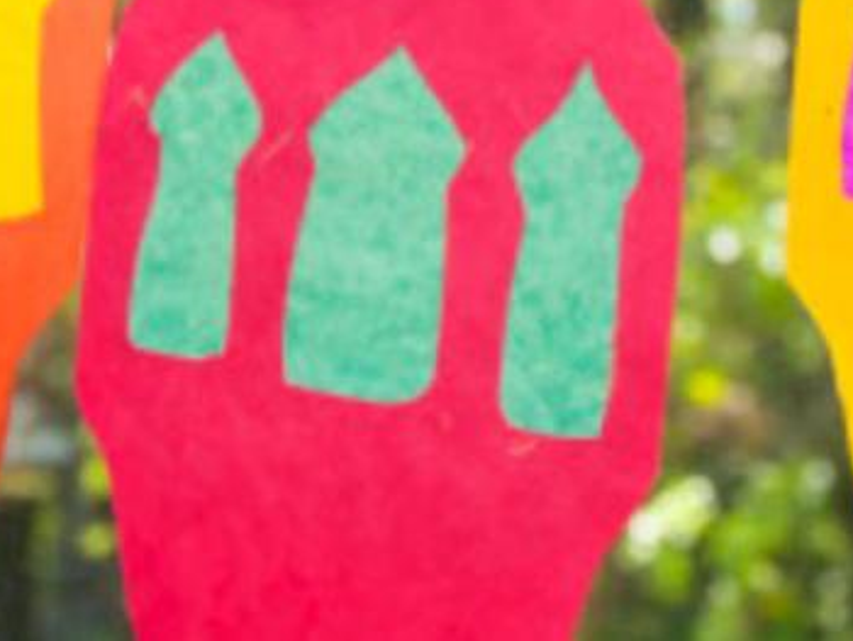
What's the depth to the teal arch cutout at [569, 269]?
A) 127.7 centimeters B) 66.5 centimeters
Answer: B
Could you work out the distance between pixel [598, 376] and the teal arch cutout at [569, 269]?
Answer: 2.0 centimeters
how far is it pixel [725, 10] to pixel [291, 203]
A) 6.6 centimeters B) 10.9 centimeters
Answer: B
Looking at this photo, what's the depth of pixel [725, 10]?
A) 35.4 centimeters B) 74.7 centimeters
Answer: B
